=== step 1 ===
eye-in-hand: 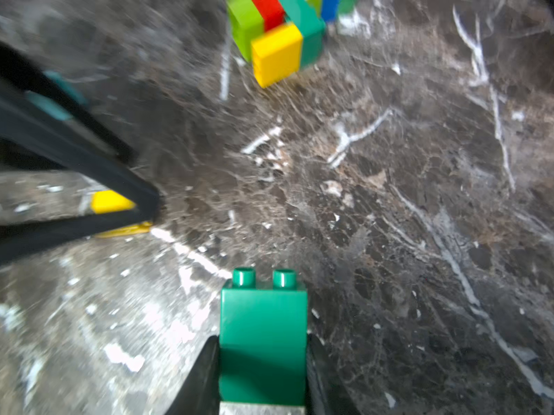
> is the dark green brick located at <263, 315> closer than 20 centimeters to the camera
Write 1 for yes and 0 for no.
1
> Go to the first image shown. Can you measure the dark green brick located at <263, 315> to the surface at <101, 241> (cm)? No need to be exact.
About 17 centimeters.
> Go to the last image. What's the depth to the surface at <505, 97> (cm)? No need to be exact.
Somewhere near 21 centimeters.
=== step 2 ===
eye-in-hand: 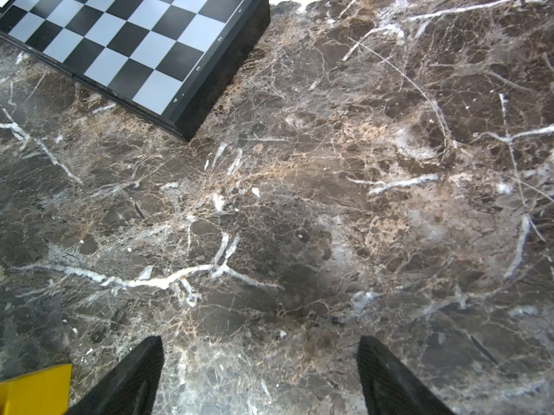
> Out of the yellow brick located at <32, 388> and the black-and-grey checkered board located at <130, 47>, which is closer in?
The yellow brick, by the look of it.
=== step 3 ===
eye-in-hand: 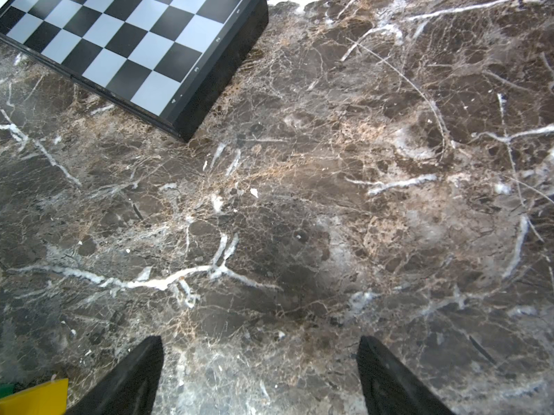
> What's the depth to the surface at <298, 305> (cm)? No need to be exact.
Somewhere near 16 centimeters.
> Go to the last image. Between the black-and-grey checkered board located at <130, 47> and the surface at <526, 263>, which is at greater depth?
The black-and-grey checkered board located at <130, 47> is the farther one.
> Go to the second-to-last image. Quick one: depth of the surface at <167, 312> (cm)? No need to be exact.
I'd estimate 16 centimeters.
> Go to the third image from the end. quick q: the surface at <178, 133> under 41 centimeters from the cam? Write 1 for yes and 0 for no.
1
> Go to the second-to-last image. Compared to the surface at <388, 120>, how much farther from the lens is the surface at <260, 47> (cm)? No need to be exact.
3 centimeters, approximately.
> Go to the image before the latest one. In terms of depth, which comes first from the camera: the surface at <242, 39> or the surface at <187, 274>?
That's the surface at <187, 274>.
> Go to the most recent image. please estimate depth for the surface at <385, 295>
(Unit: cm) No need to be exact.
Maybe 16 centimeters.
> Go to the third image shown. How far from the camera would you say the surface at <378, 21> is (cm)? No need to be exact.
Depth: 23 centimeters.
